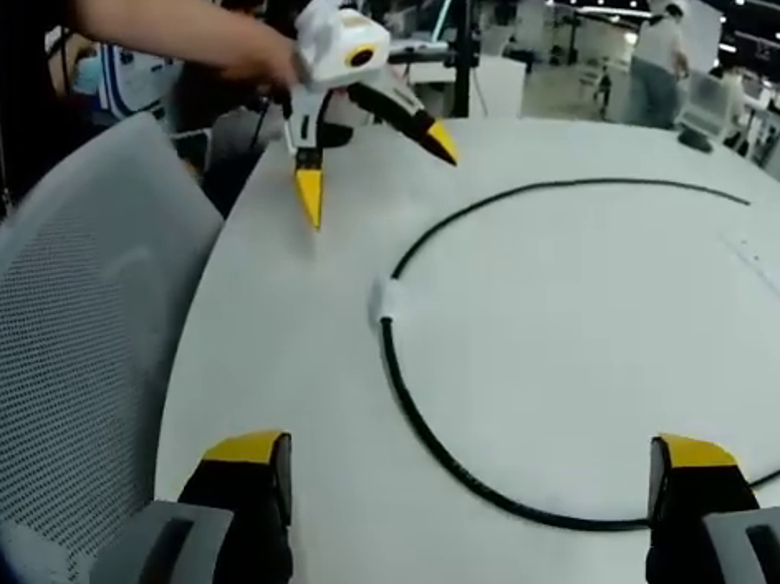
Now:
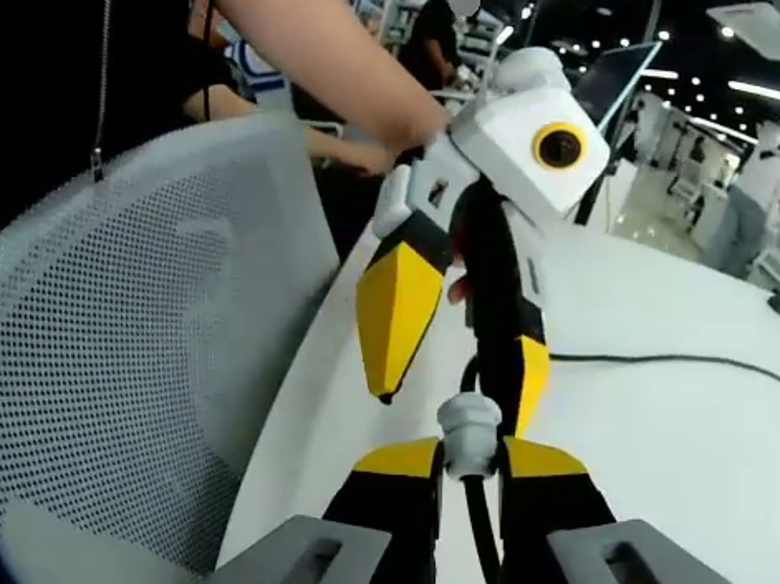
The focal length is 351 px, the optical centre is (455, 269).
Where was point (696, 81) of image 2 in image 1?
out of view
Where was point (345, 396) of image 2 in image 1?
[237, 311]
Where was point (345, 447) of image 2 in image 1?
[239, 349]
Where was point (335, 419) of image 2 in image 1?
[230, 331]
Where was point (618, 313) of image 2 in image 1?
[497, 175]
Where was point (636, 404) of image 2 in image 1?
[524, 241]
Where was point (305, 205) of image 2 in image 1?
[180, 181]
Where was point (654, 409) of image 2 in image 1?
[546, 241]
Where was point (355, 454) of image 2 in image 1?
[248, 352]
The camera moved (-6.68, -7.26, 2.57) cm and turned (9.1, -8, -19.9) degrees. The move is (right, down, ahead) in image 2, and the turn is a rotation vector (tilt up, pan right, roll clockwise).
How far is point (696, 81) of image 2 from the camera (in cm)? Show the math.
In image 1: out of view, so can't triangulate
Depth by eye ≈ 415.0 cm
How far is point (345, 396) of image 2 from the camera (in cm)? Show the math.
In image 1: (237, 311)
Lens distortion: too large to triangulate
Depth by eye ≈ 22.7 cm
